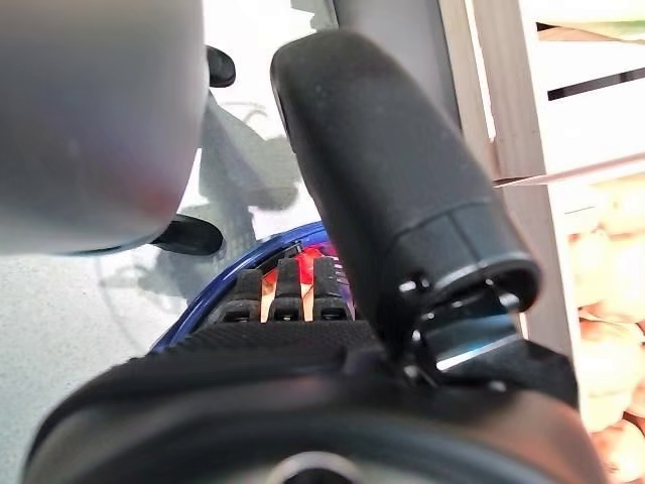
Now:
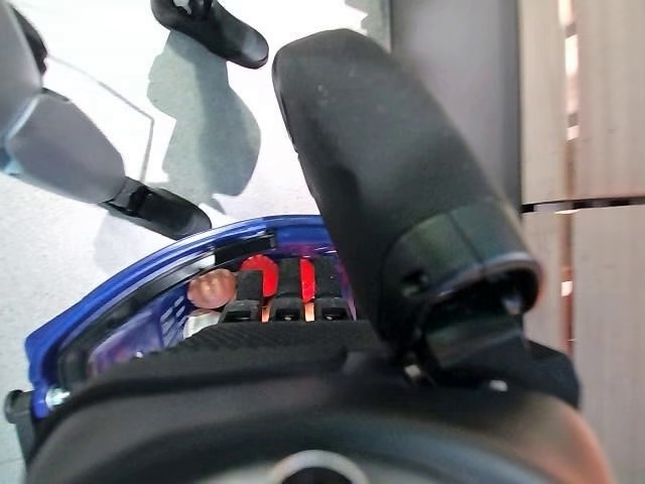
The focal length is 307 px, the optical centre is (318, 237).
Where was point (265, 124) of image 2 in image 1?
[247, 136]
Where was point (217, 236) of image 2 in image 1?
[259, 256]
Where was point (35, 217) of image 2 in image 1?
[67, 263]
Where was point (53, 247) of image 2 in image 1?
[90, 285]
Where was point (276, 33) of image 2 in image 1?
[238, 50]
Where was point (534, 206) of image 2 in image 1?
hidden
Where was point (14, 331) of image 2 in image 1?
[75, 363]
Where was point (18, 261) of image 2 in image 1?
[62, 304]
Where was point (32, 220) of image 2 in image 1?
[65, 266]
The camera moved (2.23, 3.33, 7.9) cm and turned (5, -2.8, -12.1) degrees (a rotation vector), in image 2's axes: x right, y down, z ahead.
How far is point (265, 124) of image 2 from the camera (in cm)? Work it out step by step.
Same point in image 1: (247, 136)
Lens distortion: small
Without the rotation = (247, 136) rotated by (-5, 2.8, 12.1) degrees = (283, 155)
Parallax in y = 155 - 124 = 31 px
Pixels from centre = 155 - 237 = -82 px
Depth = (focal length * move down - pixels from centre * move ahead) / parallax = (307 * 3.33 - (-82) * 7.9) / 31 = (1022.31 - (-647.8)) / 31 = 1670.11 / 31 = 53.9 cm
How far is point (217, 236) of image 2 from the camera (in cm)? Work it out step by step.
Same point in image 1: (259, 256)
Lens distortion: small
Without the rotation = (259, 256) rotated by (-5, 2.8, 12.1) degrees = (268, 271)
Parallax in x = 268 - 217 = 51 px
Pixels from centre = 268 - 318 = -50 px
Depth = (focal length * move right - pixels from centre * move ahead) / parallax = (307 * 2.23 - (-50) * 7.9) / 51 = (684.61 - (-395)) / 51 = 1079.61 / 51 = 21.2 cm
